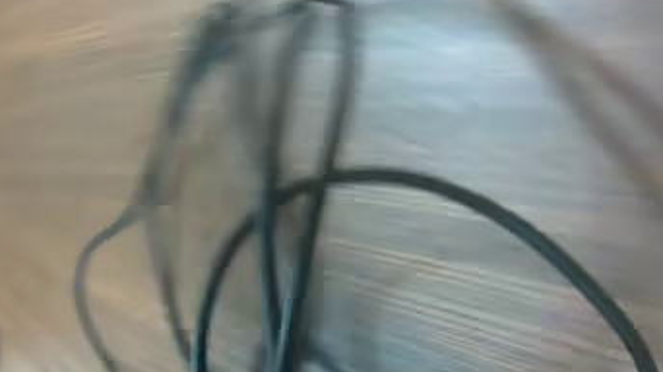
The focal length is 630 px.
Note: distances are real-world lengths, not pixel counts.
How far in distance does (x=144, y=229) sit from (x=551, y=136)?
8.48 inches

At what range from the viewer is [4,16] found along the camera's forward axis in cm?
42.1

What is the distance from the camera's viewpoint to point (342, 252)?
226 mm

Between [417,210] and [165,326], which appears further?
[165,326]

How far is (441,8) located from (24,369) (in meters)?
0.453

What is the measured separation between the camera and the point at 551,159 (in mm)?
173

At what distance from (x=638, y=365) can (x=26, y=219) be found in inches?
15.99

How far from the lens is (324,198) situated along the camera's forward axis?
0.229 m

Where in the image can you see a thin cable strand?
[280, 279]

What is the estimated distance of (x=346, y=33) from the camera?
0.213 m

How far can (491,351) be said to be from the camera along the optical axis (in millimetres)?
191

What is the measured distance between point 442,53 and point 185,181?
0.476 ft

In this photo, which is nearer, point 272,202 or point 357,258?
point 357,258

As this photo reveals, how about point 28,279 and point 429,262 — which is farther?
point 28,279

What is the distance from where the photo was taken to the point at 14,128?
43.4cm

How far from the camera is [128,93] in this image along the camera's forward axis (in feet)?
1.031

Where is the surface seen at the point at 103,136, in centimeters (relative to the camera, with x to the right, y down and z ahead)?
(-12.8, -2.8, 33.8)

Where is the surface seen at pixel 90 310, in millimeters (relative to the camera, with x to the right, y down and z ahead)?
(-152, 79, 377)
